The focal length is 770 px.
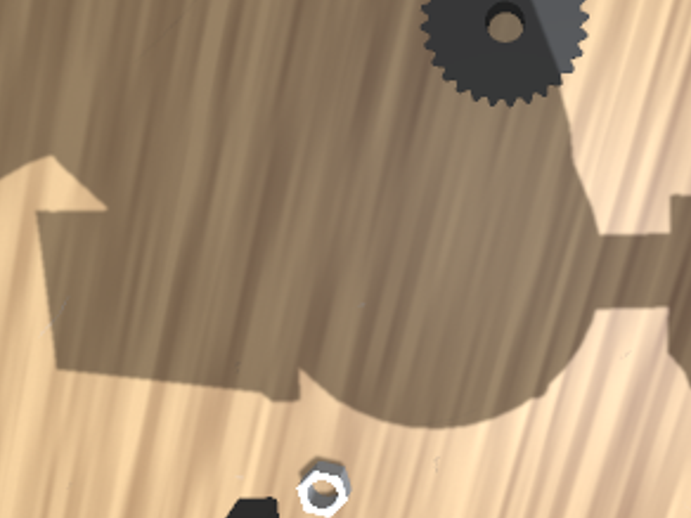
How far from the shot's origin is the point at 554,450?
16.9 cm

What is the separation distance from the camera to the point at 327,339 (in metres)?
0.173

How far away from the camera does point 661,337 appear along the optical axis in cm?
15.8

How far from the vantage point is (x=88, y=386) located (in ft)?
0.612

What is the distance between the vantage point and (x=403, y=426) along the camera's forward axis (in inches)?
6.86

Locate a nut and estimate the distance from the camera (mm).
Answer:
[318, 500], 180 mm

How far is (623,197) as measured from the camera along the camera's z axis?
15.3 centimetres
